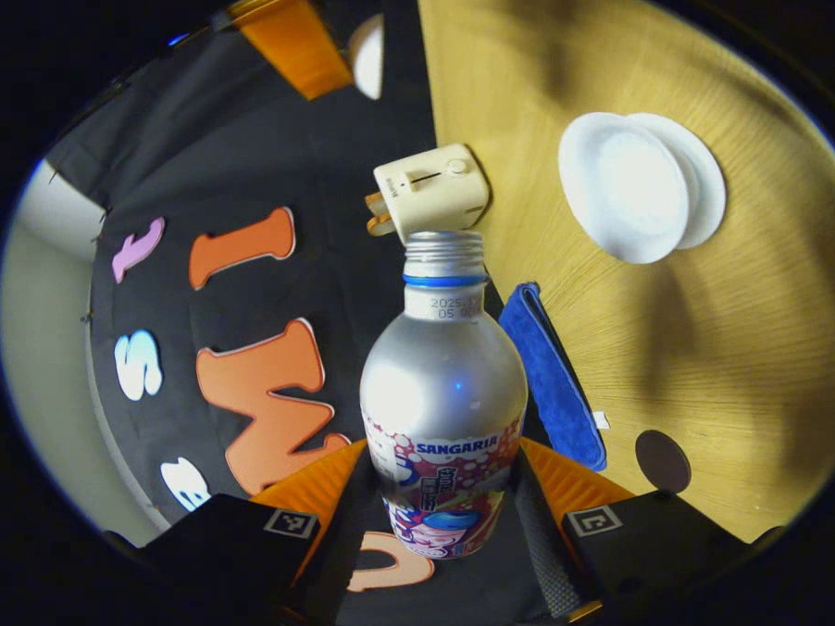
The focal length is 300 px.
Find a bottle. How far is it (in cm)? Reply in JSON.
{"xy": [442, 389], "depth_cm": 8.6}
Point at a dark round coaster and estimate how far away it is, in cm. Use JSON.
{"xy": [665, 466], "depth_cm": 20.2}
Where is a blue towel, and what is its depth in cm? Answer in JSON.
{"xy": [557, 394], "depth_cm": 41.3}
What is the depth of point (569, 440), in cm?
41.2
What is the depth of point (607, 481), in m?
0.084
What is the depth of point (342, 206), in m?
0.575
